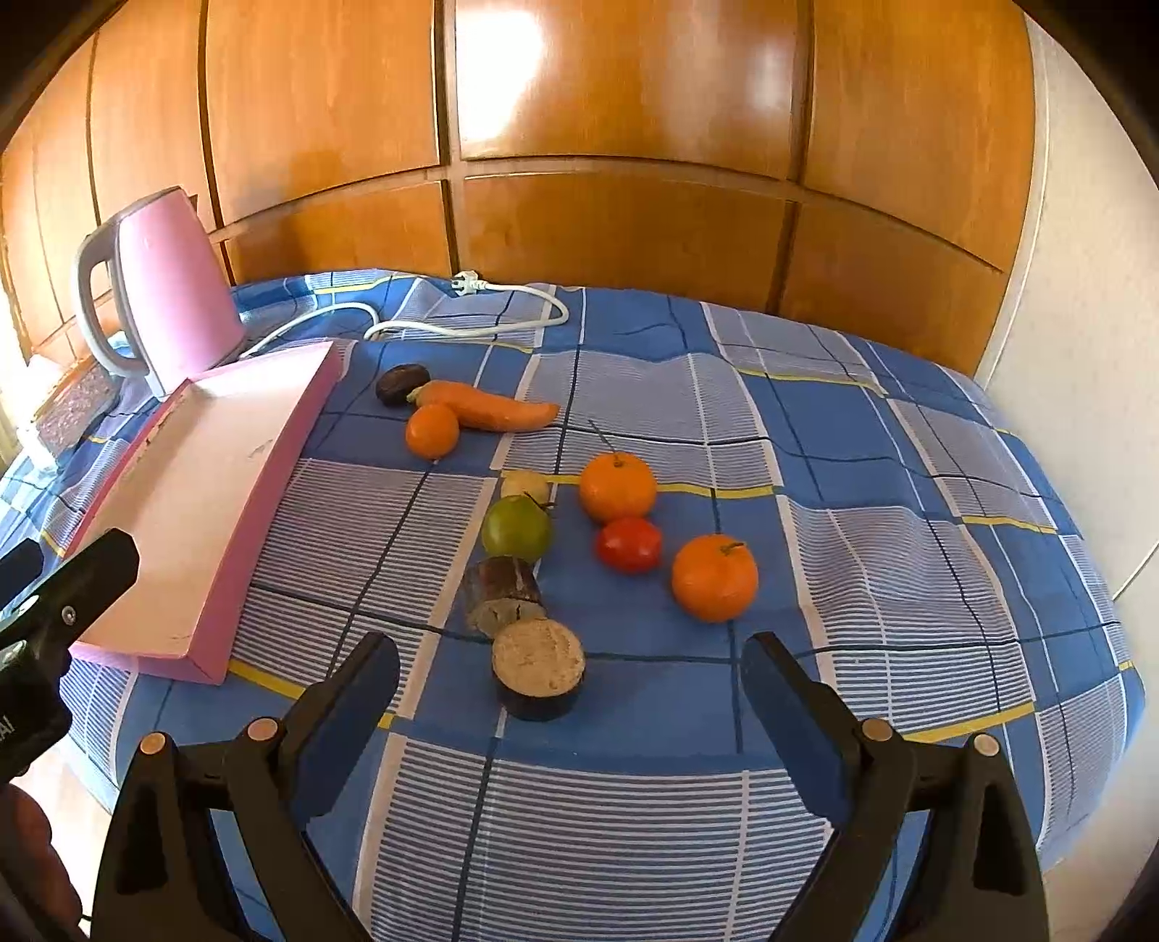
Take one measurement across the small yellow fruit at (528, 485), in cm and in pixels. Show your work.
True span ≈ 2.6 cm
Edge pixels: (503, 480), (550, 490)
Apparent span = √((550 - 503)² + (490 - 480)²) = 48 px
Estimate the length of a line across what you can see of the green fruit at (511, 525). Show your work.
True span ≈ 3.3 cm
Edge pixels: (483, 520), (551, 533)
Apparent span = √((551 - 483)² + (533 - 520)²) = 69 px
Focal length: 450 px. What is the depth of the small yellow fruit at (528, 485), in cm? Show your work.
Distance from the camera = focal length · true span / apparent span = 450 · 2.6 / 48 = 24.4 cm
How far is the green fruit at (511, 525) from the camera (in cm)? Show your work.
Distance from the camera = focal length · true span / apparent span = 450 · 3.3 / 69 = 21.5 cm
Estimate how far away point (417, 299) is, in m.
0.44
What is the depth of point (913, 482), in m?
0.26
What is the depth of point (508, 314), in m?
0.41
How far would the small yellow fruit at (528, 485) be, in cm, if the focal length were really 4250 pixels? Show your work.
Distance from the camera = focal length · true span / apparent span = 4250 · 2.6 / 48 = 230.2 cm
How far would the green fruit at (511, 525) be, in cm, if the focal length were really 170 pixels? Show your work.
Distance from the camera = focal length · true span / apparent span = 170 · 3.3 / 69 = 8.1 cm
